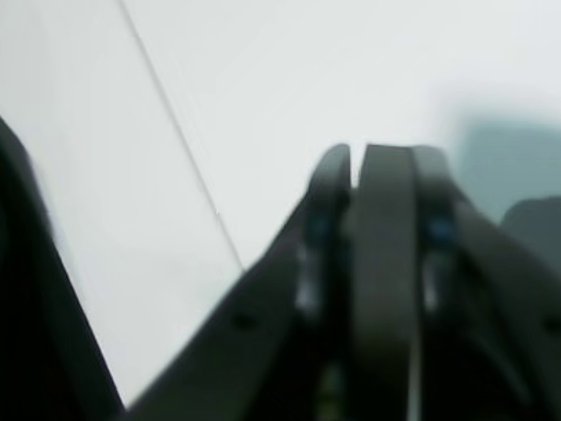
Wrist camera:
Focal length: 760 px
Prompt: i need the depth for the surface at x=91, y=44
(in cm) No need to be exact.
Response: 22 cm

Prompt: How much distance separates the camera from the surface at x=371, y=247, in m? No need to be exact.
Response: 0.09 m

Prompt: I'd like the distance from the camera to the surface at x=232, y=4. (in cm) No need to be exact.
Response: 19 cm

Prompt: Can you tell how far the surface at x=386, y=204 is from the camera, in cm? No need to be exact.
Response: 10 cm

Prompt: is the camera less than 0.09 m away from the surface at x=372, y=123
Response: no

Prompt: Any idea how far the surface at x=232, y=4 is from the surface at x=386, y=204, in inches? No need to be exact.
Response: 4 in

